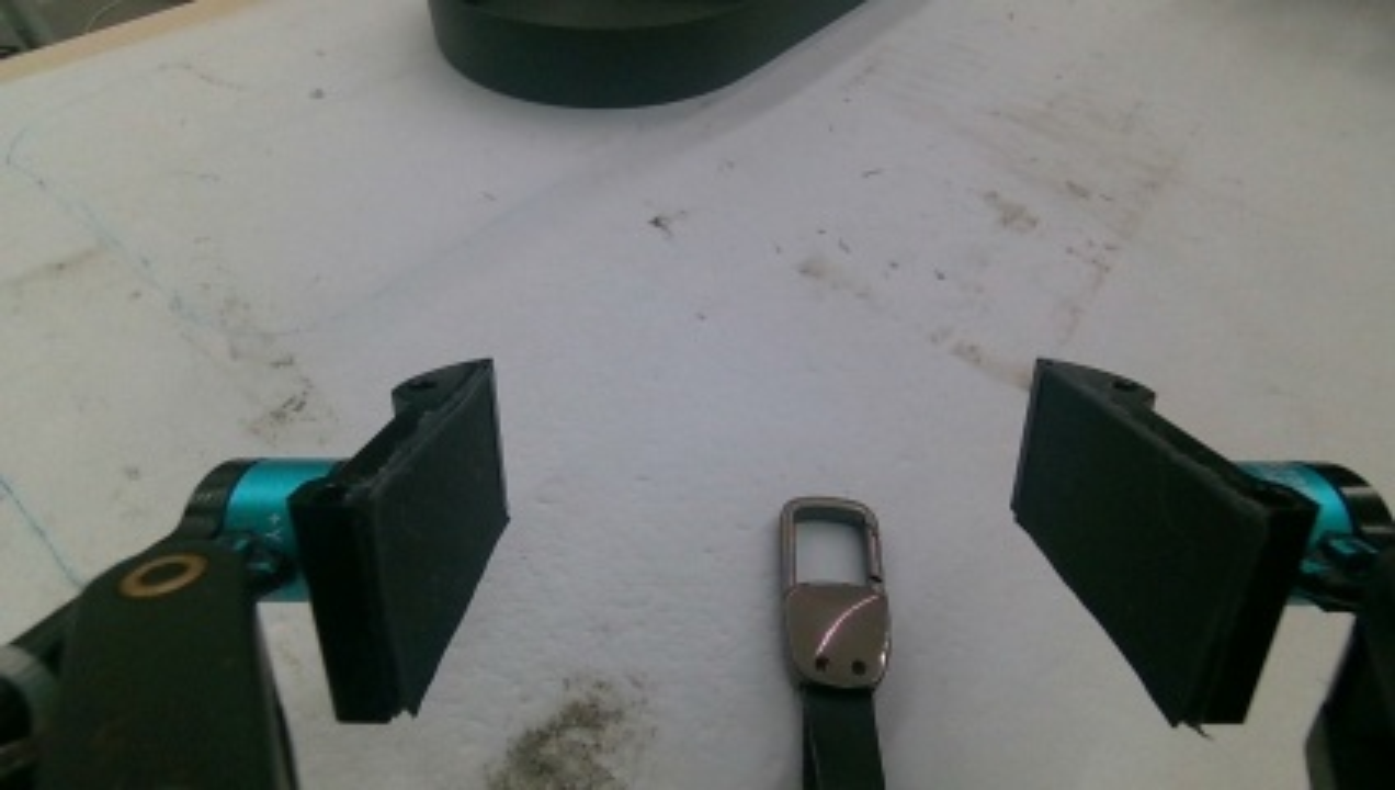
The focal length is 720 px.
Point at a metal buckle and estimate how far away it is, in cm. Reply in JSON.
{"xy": [834, 613], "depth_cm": 14.1}
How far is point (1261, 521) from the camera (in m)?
0.066
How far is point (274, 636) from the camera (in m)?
0.132
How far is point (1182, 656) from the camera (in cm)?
7.5
